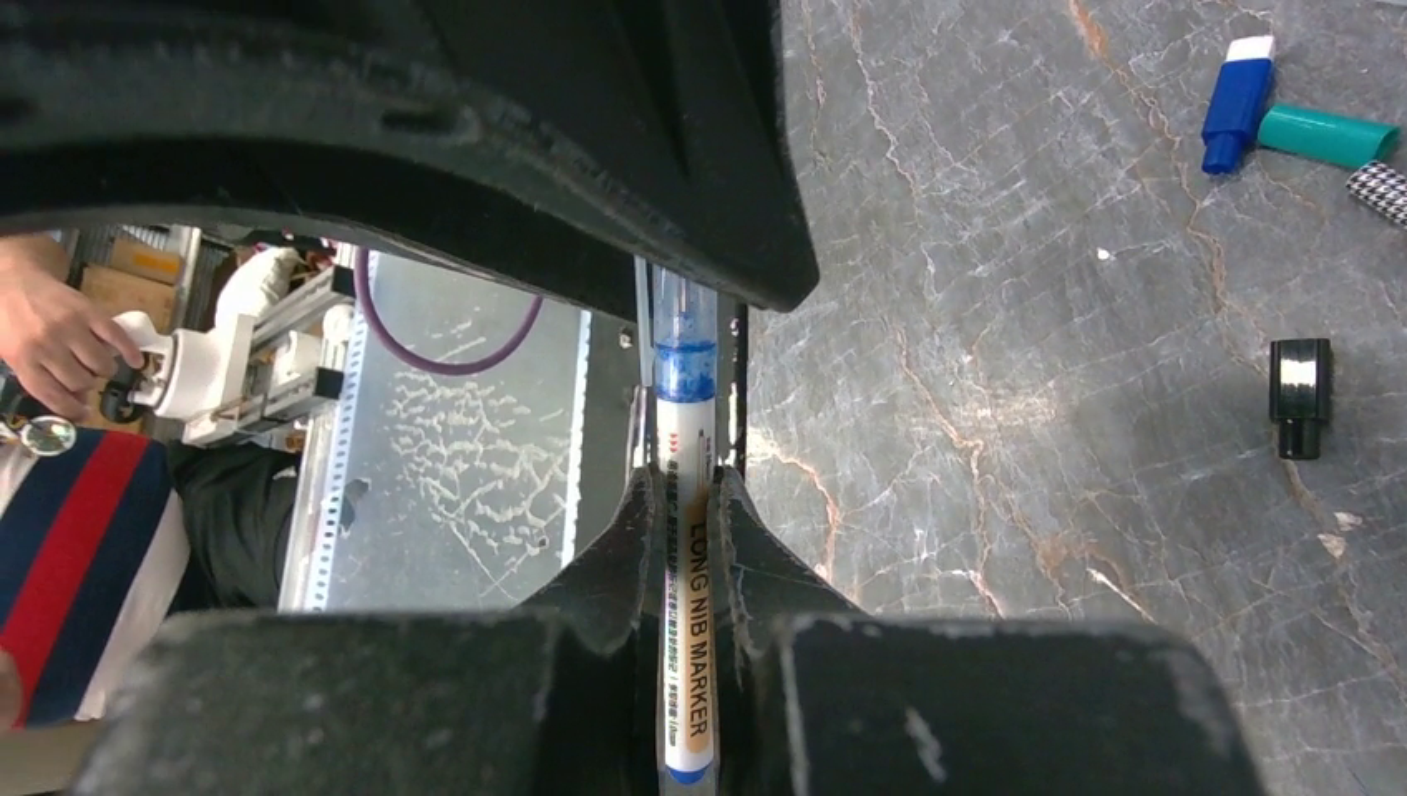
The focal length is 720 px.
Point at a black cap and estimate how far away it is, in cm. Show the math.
Pixel: (1301, 357)
Edge pixels: (1300, 339), (1300, 458)
Apparent span = 458 - 339 = 119 px
Physical span ≈ 3.3 cm
Distance from the camera = focal length * physical span / apparent span = 720 * 3.3 / 119 = 20.0 cm
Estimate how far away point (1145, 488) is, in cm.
22.7
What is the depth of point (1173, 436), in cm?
22.4
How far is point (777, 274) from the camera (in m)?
0.122
